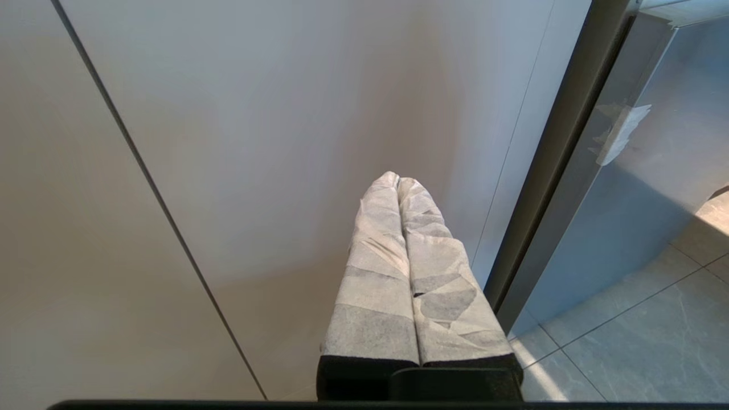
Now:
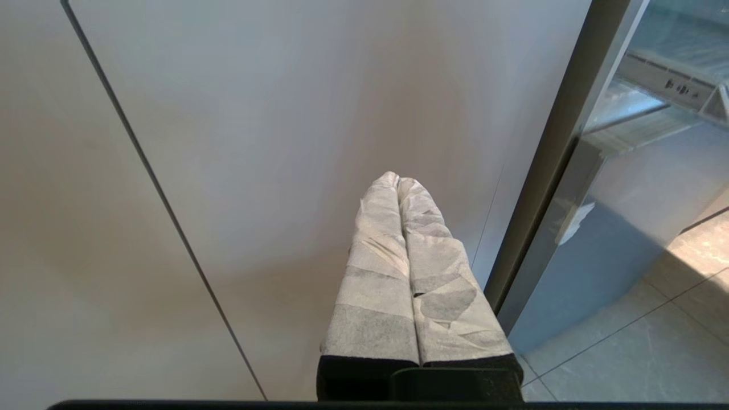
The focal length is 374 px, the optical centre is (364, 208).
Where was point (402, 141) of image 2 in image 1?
out of view
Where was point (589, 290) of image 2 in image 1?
[621, 244]
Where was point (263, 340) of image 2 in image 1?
[236, 275]
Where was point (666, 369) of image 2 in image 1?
[704, 339]
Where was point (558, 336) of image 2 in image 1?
[581, 304]
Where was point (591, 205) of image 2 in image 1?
[646, 108]
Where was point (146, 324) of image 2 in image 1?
[64, 227]
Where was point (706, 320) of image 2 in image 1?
out of view
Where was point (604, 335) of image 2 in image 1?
[632, 303]
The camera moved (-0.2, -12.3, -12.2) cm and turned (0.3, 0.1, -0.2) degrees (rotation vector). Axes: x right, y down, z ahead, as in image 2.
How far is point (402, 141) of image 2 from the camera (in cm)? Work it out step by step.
In image 1: out of view, so can't triangulate
Depth ≈ 45.1 cm
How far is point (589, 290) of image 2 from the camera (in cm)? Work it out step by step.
In image 1: (621, 244)
Lens distortion: small
With the camera's turn undone = (621, 244) rotated by (-0.3, -0.1, 0.2) degrees = (620, 247)
Shift in y = 247 − 290 = -43 px
Pixels from centre = 247 − 208 = 39 px
Depth = (focal length × move down − pixels from centre × move ahead) ÷ shift = (374 × (-12.3) − 39 × (-12.2)) ÷ (-43) = (-4600.2 − (-475.8)) ÷ (-43) = -4124.4 ÷ (-43) = 95.9 cm
